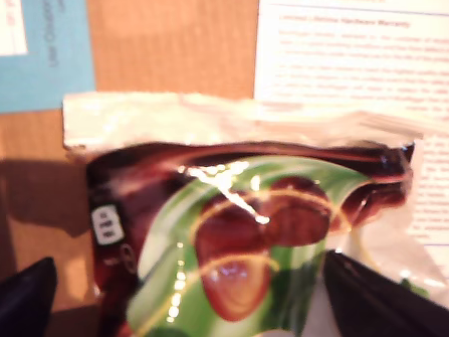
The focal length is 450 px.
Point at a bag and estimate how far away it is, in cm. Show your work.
Location: (221, 199)
Edge pixels: (93, 249), (422, 249)
Apparent size = 422 - 93 = 329 px
Actual size ≈ 9.6 cm
Depth = focal length * actual size / apparent size = 450 * 9.6 / 329 = 13.1 cm
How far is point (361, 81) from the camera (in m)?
0.153
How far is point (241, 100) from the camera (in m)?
0.150
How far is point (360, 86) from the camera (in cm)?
15.3
